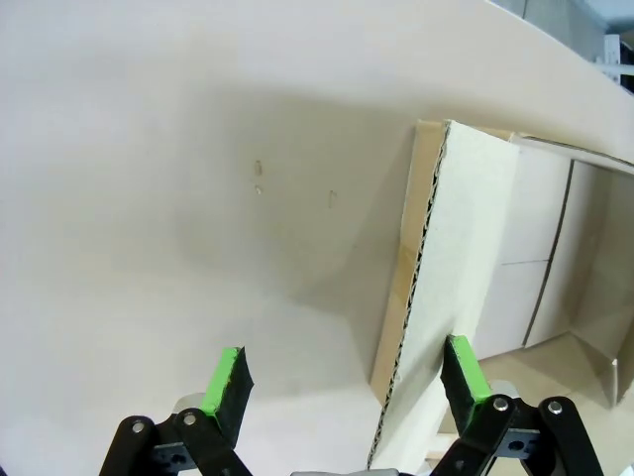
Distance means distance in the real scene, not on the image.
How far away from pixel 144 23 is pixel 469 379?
25.2 cm

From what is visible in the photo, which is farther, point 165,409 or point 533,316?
point 533,316

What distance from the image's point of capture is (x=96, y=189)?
0.647ft

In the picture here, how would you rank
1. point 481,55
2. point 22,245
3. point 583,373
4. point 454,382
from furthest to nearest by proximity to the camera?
point 583,373 → point 481,55 → point 22,245 → point 454,382

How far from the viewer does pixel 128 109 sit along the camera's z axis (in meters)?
0.186

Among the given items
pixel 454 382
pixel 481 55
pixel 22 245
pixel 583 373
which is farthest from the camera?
pixel 583 373

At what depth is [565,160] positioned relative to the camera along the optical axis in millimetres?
316

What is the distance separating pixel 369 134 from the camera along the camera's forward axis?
24.5 centimetres

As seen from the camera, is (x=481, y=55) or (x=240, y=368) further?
(x=481, y=55)

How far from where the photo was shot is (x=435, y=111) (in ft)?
0.833

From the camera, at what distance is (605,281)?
0.382 metres

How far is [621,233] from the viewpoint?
353 millimetres

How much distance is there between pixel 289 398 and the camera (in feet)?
1.019

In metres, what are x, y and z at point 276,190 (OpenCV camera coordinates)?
(-0.032, -0.044, 0.239)

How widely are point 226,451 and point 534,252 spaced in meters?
0.373

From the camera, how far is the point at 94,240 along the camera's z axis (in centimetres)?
20.8

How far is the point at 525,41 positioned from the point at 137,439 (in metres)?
0.388

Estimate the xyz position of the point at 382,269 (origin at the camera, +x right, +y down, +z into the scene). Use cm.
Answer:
(4.8, 1.1, 29.0)

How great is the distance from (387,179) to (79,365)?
0.286 meters

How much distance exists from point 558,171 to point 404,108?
20.4 centimetres

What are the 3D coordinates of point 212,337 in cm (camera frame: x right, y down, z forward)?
(-8.7, 6.3, 26.3)

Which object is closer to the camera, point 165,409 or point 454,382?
point 454,382

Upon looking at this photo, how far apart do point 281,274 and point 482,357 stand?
0.268m
